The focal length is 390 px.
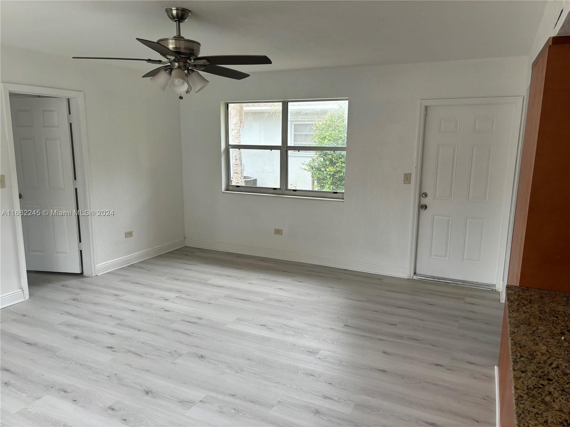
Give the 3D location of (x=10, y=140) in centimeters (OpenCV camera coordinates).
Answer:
(-250, -66, 358)

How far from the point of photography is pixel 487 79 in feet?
12.8

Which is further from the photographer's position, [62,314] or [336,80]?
[336,80]

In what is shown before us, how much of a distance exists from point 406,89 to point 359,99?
1.72 ft

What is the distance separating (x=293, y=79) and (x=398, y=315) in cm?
297

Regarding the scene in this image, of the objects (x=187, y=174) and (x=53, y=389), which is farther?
(x=187, y=174)

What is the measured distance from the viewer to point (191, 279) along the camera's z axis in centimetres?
446

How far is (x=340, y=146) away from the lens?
15.6 ft

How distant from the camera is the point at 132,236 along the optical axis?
496 cm

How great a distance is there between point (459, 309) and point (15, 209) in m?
4.28

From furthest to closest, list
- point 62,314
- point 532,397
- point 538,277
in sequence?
point 62,314
point 538,277
point 532,397

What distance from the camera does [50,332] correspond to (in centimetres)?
319

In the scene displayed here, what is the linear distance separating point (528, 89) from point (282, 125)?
2.68 m

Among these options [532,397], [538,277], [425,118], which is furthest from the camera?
[425,118]

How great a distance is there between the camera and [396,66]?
425 cm

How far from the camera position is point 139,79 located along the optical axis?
189 inches

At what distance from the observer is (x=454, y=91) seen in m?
4.06

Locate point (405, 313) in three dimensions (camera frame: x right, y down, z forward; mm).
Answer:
(1112, 919, 3607)

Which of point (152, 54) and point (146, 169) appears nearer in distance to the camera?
point (152, 54)

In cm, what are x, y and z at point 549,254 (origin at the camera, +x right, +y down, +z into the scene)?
(134, 21, 199)

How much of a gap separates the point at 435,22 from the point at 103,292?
12.7 ft

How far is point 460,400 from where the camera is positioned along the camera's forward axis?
238cm

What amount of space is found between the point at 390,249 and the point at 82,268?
11.8ft
